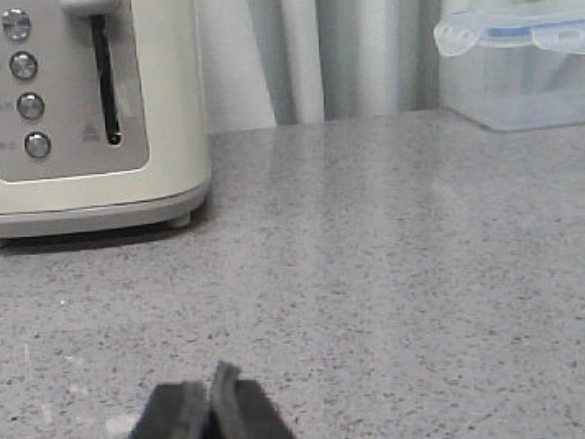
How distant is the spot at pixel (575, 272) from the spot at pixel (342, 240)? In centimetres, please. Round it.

11

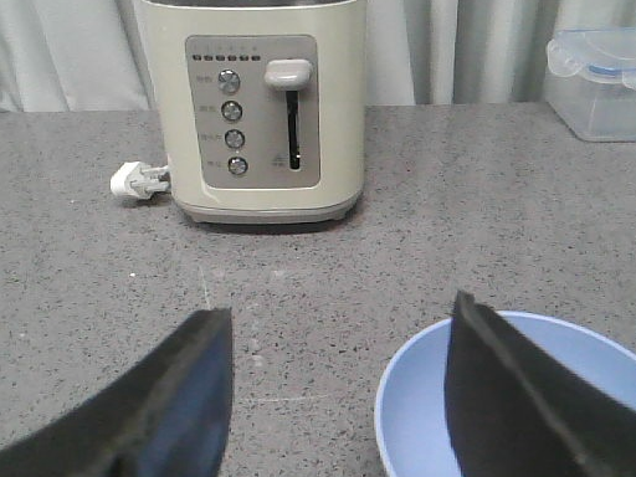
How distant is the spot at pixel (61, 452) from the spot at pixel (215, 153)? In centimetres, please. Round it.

36

